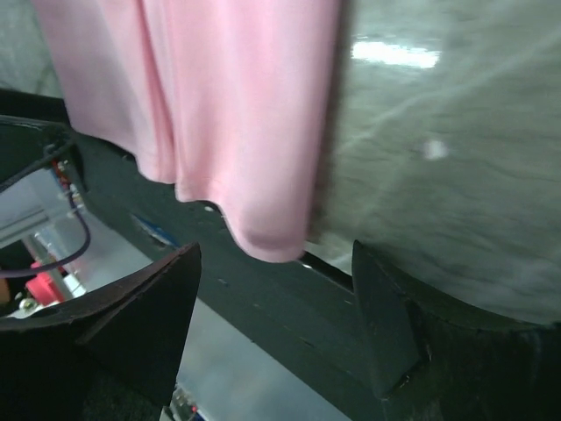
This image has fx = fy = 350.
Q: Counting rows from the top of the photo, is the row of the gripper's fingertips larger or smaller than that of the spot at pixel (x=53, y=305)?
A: smaller
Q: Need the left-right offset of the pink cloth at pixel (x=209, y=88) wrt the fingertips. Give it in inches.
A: 1.2 to the left
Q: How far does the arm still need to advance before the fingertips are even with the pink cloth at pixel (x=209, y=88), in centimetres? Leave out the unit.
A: 5.5
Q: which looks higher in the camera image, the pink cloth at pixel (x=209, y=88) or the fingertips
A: the pink cloth at pixel (x=209, y=88)
